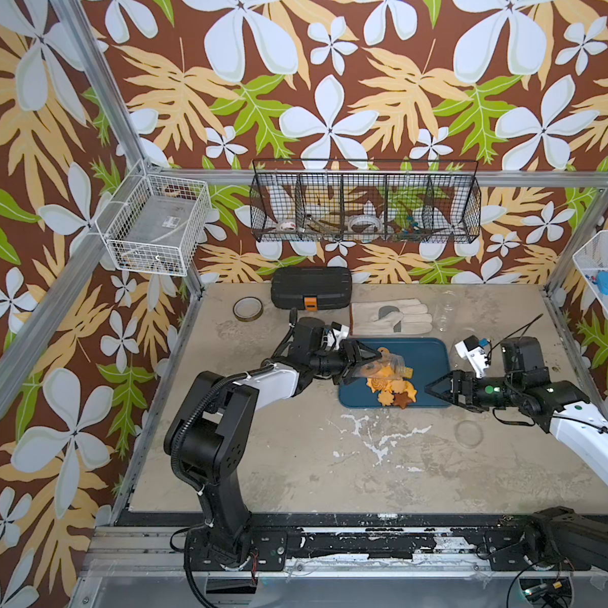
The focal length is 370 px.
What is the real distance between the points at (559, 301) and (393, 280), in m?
0.566
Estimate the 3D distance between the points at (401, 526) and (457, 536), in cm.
11.8
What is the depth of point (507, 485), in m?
0.847
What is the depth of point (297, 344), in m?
0.768
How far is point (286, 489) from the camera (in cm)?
83.9
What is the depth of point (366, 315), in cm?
115.0
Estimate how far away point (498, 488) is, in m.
0.842
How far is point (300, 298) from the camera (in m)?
1.128
